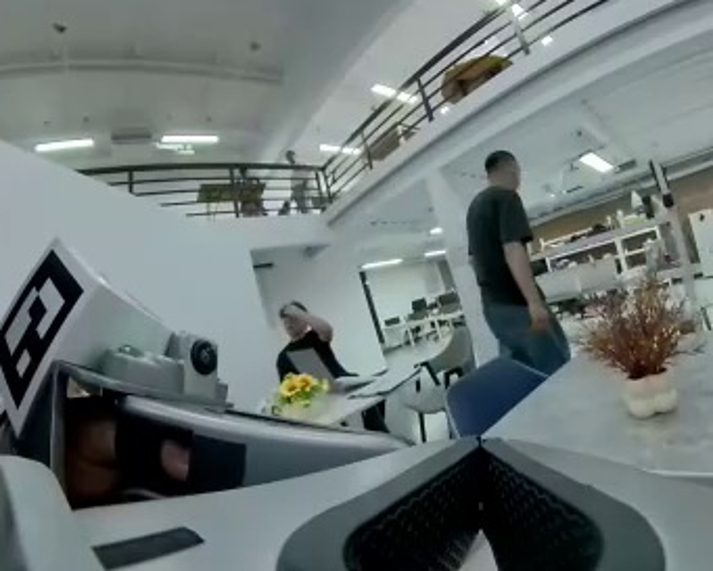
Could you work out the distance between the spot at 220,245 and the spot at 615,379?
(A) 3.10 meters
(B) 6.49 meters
(A) 3.10 meters
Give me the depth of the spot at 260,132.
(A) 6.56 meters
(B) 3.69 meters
(A) 6.56 meters
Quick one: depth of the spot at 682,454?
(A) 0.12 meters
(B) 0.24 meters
(B) 0.24 meters
